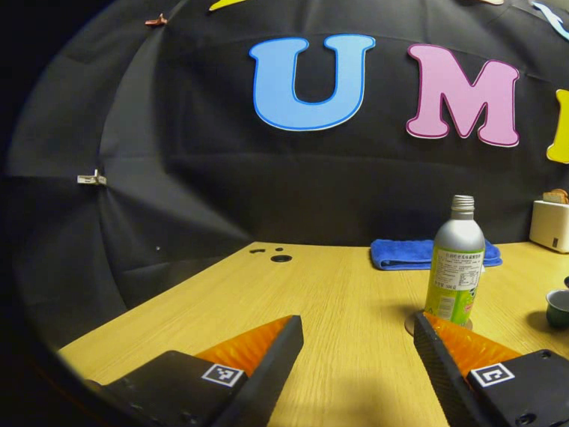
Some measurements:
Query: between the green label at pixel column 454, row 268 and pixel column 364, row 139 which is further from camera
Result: pixel column 364, row 139
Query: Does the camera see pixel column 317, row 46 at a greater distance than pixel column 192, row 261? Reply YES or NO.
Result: NO
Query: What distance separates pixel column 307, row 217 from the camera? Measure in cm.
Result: about 59.6 cm
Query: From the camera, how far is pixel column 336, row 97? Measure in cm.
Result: about 48.8 cm
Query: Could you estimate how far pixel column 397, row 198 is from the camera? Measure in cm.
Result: about 52.3 cm
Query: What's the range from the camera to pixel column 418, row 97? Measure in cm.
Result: about 43.5 cm
